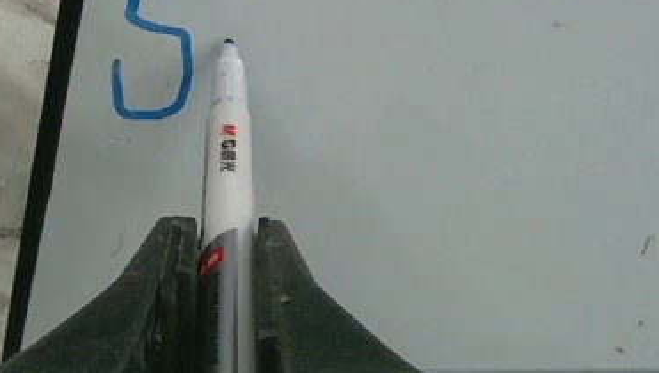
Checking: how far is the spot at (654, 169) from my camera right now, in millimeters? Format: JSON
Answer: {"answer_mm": 239}
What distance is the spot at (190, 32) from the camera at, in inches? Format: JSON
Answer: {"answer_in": 7.7}
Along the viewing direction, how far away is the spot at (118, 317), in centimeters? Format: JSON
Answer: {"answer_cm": 9.2}
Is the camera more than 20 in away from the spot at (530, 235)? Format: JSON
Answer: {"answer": false}
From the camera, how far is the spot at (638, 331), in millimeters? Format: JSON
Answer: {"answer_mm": 280}
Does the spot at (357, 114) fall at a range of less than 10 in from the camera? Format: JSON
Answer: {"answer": true}
